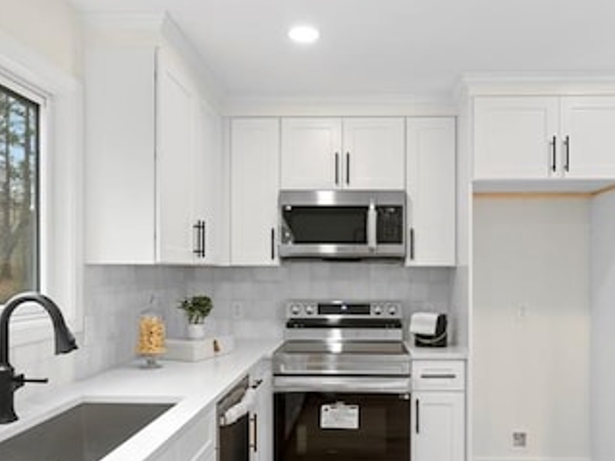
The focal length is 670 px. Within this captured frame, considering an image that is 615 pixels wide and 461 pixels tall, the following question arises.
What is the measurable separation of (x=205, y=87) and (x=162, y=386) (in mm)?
1733

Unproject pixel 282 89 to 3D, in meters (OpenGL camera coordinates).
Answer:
(-0.14, 0.80, -3.97)

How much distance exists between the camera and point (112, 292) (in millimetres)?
3215

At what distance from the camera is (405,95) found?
4.03 metres

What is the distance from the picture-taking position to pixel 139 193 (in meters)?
2.89

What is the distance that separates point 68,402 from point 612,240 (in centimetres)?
310

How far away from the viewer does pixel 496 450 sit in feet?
13.9

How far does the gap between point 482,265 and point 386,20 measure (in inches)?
78.7

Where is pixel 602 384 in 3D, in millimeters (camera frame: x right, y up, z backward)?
(1813, -947, -3969)

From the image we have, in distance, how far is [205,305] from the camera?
3713 millimetres

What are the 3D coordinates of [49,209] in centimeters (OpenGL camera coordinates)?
(-104, 8, -279)

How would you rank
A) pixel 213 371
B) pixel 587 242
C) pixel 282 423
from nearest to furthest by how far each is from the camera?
pixel 213 371, pixel 282 423, pixel 587 242

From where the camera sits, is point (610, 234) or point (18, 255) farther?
point (610, 234)

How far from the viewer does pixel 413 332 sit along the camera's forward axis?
3.92m

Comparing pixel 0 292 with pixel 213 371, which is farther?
pixel 213 371

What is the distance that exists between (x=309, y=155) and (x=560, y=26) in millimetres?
1639

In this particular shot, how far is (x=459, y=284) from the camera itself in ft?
12.9

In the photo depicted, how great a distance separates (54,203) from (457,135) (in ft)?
7.57

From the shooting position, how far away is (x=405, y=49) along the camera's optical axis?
128 inches

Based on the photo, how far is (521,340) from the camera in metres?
4.29

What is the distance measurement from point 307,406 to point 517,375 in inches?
61.7

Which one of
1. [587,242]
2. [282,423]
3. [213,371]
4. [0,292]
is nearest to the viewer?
[0,292]
